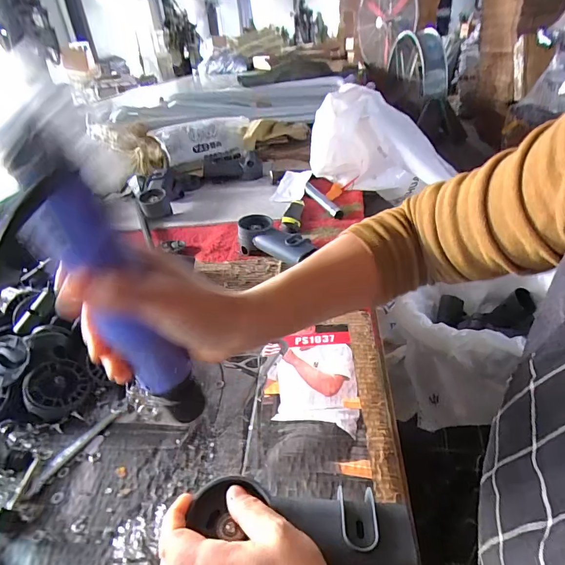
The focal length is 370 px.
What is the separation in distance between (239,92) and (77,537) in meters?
1.619

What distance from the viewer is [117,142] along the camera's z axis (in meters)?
1.064

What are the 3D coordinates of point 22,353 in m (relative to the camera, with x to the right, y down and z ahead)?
(-0.299, 0.081, 0.430)

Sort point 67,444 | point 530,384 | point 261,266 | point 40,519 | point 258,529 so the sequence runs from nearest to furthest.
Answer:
point 530,384
point 258,529
point 40,519
point 67,444
point 261,266

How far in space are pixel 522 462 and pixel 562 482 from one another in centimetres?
2.8

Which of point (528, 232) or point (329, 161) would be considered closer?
point (528, 232)

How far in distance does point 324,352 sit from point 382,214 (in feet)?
0.661

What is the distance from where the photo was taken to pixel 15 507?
339mm

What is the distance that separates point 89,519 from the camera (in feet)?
1.069

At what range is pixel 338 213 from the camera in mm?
825

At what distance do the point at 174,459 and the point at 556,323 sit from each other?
340mm

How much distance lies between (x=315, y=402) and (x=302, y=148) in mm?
969

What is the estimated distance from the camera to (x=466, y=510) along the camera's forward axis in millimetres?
360

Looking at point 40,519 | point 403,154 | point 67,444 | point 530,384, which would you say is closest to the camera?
point 530,384

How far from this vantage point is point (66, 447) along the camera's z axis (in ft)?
1.273

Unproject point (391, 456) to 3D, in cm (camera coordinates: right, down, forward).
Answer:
(10.2, 16.3, 35.0)

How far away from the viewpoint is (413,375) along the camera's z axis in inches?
30.32

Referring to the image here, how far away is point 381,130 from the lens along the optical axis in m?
0.728

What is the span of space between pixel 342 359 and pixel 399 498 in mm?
165

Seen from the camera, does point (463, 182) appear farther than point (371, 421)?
No

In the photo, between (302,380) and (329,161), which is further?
(329,161)

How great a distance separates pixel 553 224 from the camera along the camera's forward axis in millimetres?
222

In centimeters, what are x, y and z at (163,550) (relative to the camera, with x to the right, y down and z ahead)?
(-7.7, 17.3, 24.2)
